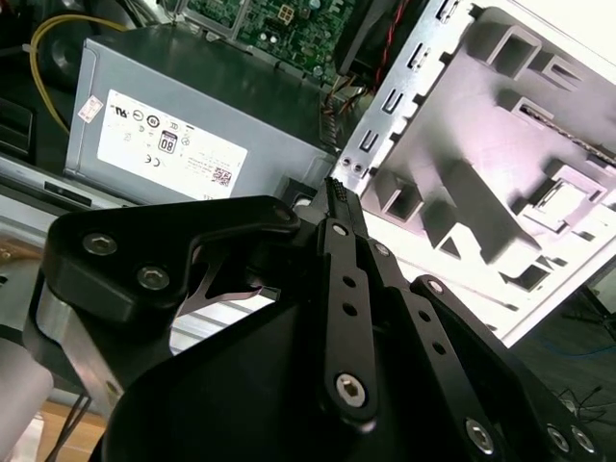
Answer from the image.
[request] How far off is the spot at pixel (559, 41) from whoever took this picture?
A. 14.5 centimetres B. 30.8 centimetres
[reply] B
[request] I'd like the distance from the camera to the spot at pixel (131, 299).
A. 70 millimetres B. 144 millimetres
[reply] A
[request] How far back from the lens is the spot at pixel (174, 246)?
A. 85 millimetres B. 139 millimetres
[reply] A
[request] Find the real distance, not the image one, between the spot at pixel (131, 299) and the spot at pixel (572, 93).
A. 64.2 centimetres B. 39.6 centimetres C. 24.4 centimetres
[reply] B
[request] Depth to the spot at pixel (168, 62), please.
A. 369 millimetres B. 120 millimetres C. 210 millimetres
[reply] C
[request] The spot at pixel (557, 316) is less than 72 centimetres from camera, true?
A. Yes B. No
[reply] B
